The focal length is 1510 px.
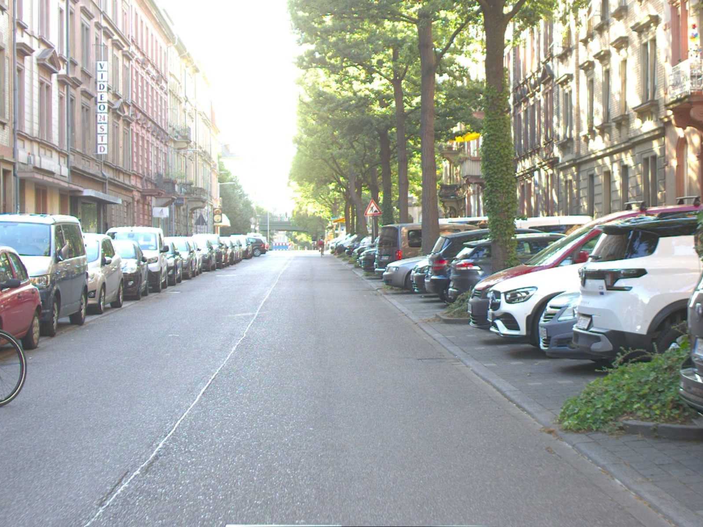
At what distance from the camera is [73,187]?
57680 mm

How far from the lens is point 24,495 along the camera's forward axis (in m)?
9.05

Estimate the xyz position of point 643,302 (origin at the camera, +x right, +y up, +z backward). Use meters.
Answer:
(2.62, -0.35, -13.49)

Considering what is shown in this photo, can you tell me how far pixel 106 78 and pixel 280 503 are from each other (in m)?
60.3

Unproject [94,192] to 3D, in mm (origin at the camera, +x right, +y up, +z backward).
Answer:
(-10256, 2806, -60021)

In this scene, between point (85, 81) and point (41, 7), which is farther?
point (85, 81)

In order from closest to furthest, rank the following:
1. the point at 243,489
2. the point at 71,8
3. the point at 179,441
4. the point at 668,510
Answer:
the point at 668,510 < the point at 243,489 < the point at 179,441 < the point at 71,8

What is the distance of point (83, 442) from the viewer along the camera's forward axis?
37.4ft

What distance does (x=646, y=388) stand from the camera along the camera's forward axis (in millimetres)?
11594

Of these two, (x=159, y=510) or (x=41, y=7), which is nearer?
(x=159, y=510)

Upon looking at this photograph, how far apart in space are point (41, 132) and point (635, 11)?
20.2 m

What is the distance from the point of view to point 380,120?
62.9 m

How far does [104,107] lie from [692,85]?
35027 mm

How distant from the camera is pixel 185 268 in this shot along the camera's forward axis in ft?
153

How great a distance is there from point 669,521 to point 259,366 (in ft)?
33.7

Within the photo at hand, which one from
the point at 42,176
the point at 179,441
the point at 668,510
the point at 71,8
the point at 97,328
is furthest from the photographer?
the point at 71,8

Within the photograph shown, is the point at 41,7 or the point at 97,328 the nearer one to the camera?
the point at 97,328

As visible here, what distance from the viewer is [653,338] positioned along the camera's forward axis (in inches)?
530

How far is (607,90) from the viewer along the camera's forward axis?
54.1 m

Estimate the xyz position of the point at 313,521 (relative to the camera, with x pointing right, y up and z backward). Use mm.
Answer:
(-204, -1389, -8181)

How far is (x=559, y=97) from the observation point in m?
64.9

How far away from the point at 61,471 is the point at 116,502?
1.27 m

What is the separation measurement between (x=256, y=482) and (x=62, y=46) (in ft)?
156
